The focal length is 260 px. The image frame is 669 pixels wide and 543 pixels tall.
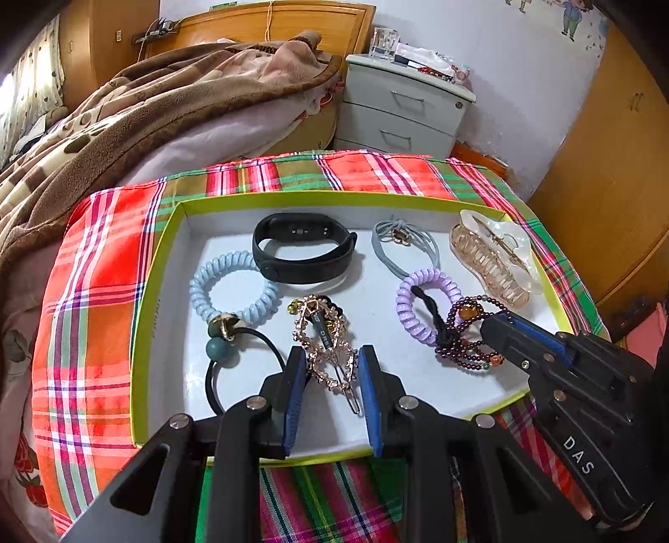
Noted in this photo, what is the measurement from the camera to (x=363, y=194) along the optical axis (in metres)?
0.171

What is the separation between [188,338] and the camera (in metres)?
0.126

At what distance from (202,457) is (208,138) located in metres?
0.434

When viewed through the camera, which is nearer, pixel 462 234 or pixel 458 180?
pixel 462 234

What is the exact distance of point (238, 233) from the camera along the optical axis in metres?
0.171

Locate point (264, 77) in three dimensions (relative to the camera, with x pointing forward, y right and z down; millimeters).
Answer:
(499, -177, -559)

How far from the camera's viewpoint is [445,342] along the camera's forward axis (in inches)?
5.33

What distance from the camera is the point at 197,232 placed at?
0.529ft

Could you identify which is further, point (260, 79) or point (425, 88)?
point (425, 88)

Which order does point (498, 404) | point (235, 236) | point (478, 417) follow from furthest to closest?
point (235, 236)
point (498, 404)
point (478, 417)

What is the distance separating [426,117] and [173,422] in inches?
33.69

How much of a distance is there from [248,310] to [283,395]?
6.5cm

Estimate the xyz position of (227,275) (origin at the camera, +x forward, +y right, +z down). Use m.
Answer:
(0.152, -0.065, -0.007)

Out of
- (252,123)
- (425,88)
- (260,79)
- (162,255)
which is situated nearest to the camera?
(162,255)

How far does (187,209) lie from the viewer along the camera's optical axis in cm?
14.8

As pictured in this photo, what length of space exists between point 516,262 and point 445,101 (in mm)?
687

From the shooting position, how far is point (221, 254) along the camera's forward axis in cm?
15.2

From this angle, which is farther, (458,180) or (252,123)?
(252,123)

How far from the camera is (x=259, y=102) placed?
38.4cm

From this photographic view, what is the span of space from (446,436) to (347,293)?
0.348 ft

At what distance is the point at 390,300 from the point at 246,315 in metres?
0.087

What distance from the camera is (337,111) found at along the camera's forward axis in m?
0.688

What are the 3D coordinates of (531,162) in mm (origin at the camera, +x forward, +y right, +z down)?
(876, 1001, -624)
